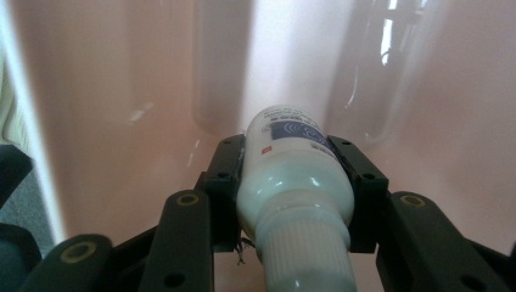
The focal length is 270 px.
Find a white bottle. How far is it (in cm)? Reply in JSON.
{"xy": [295, 201], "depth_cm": 6.6}
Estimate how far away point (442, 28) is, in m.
0.157
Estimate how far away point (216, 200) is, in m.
0.078
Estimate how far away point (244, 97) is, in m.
0.179
